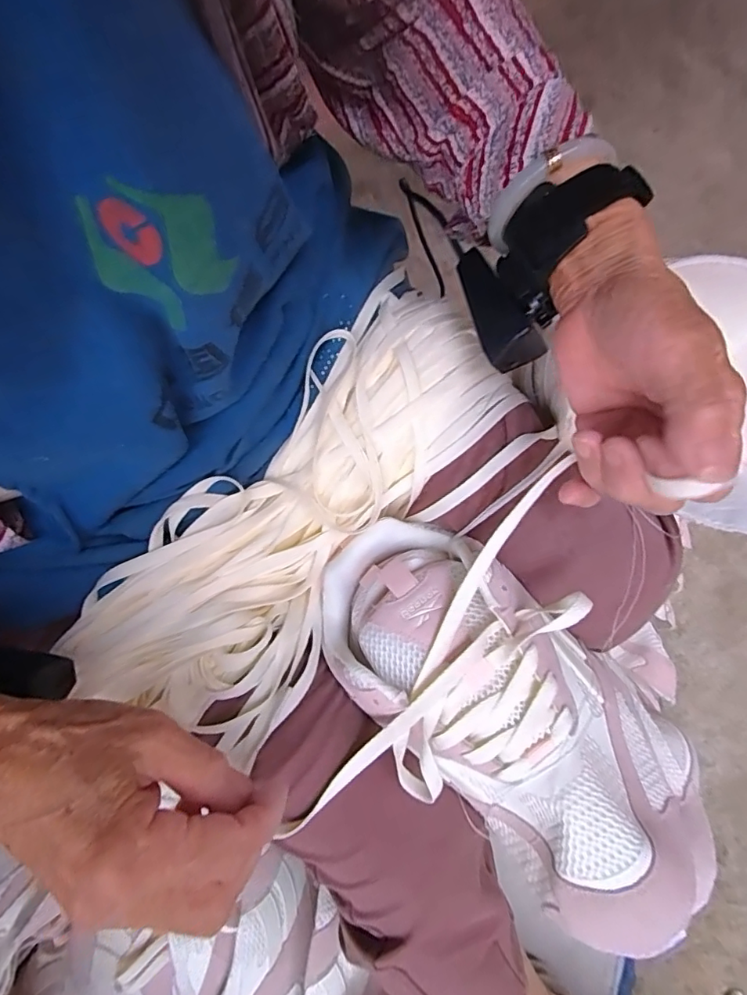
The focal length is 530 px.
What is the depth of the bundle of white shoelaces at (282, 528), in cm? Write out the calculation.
Edges: (399, 267), (78, 698)
True size ≈ 32.8 cm
Size in the image = √((399 − 78)² + (698 − 267)²) = 537 px
Distance from the camera = focal length × true size / size in the image = 530 × 32.8 / 537 = 32.4 cm
